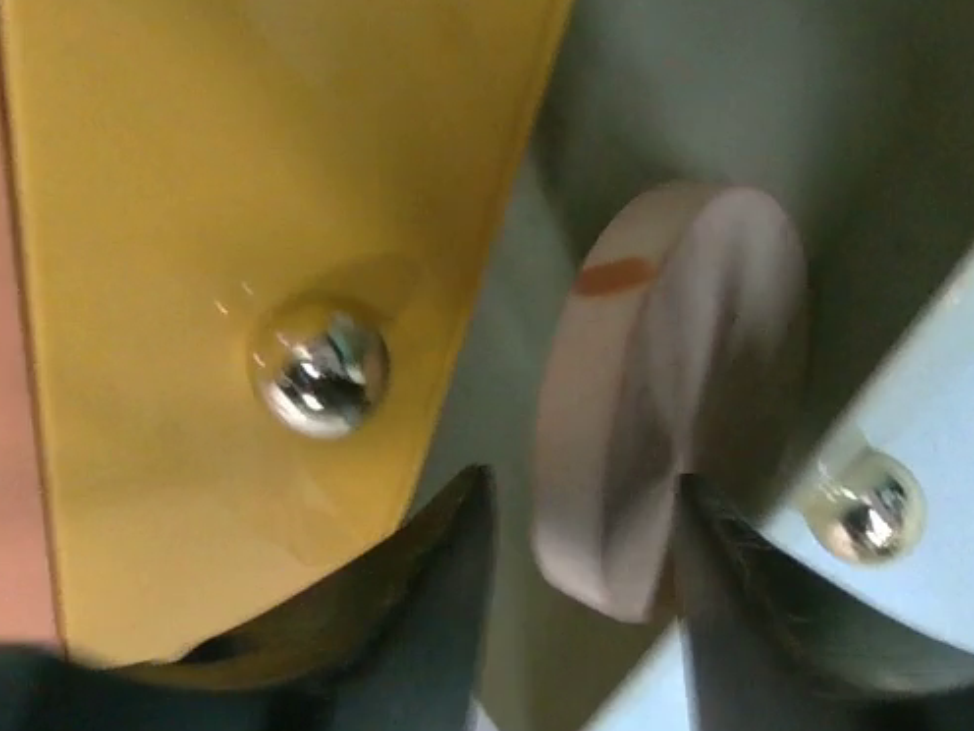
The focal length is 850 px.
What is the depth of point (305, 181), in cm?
12.2
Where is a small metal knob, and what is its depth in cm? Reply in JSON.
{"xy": [321, 368], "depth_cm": 13.5}
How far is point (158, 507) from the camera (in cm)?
14.8
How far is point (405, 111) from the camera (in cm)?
12.5
